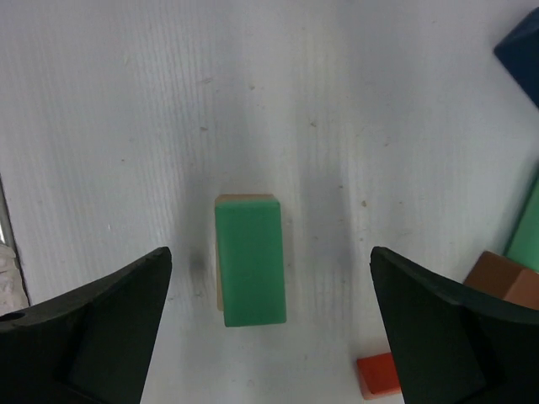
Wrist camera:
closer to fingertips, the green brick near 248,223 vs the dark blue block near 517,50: green brick
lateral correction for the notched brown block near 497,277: right
